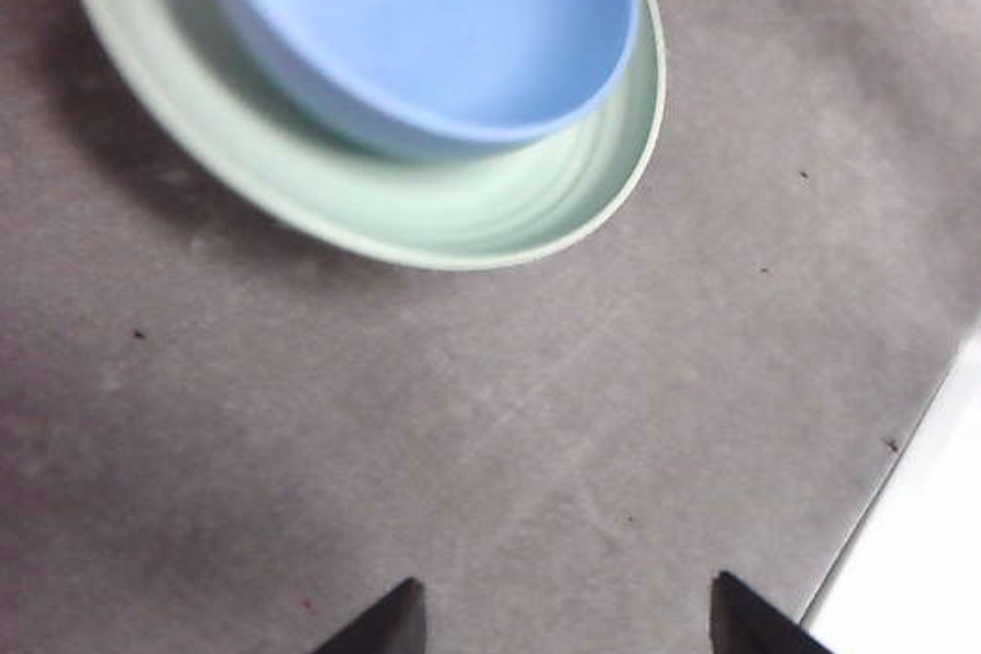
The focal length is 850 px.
Horizontally speaking, would a leftward step take the gripper away from the green plate located at x=509, y=208? (Y/N)
Answer: N
I need the blue bowl located at x=426, y=51 lined up with the gripper without moving the gripper. Should I move it left or right, as it appears in the image?
Answer: right
In this photo, would you say the blue bowl located at x=426, y=51 is down or up from the green plate located at x=509, y=208?
Answer: up
